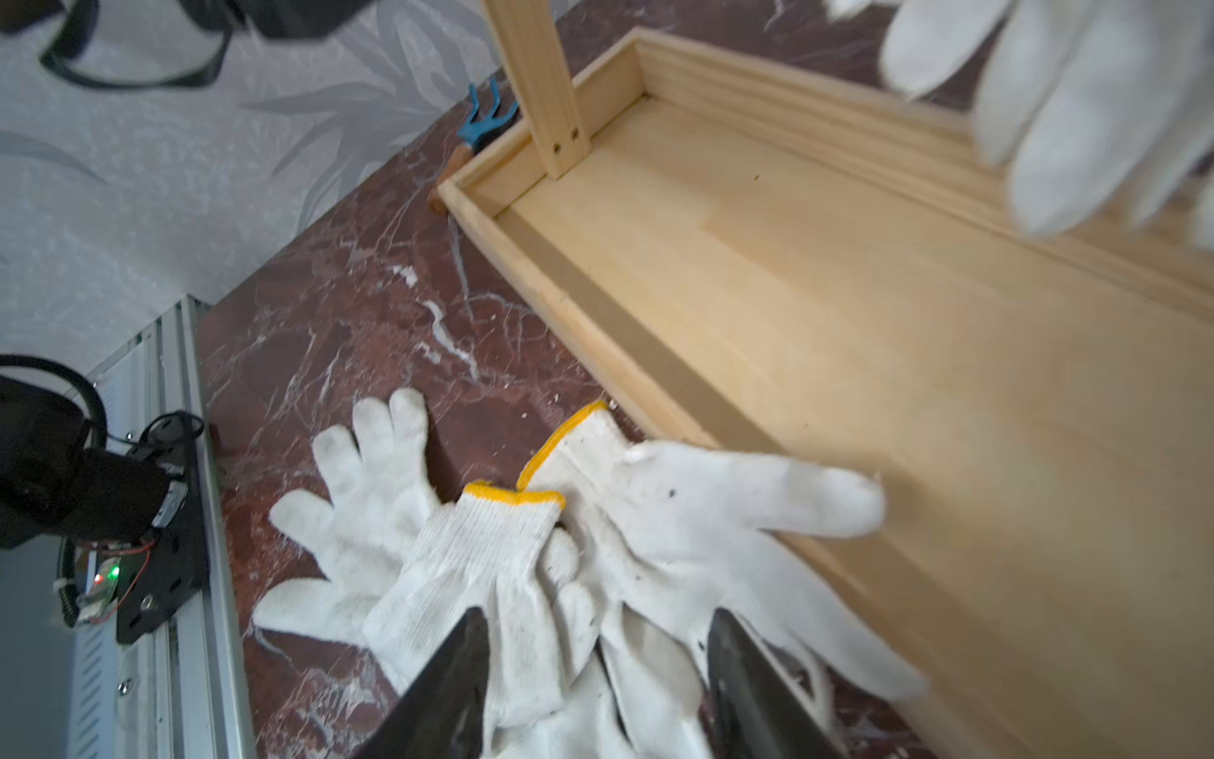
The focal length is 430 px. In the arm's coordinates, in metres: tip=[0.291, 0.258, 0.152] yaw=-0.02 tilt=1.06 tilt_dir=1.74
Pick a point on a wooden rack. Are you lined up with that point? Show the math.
Wooden rack: pixel (853, 314)
Going straight down, the gripper lands at: (682, 650)
Error right in the image ~ 0.118 m
Error up in the image ~ 0.159 m
Image right, in the arm's axes = (cos(yaw), sin(yaw)) = (cos(-0.02), sin(-0.02)) = (1.000, -0.020)
Image up, in the arm's axes = (-sin(yaw), cos(yaw)) = (0.020, 1.000)
Move = error right * image right + error up * image up = 0.118 * (1.000, -0.020) + 0.159 * (0.020, 1.000) = (0.121, 0.157) m
Goal = tip + move = (0.291, 0.258) + (0.121, 0.157) = (0.412, 0.415) m
Length of the move = sqrt(0.121**2 + 0.157**2) = 0.198 m
Lined up (within 0.02 m)? 0.198 >= 0.02, so no
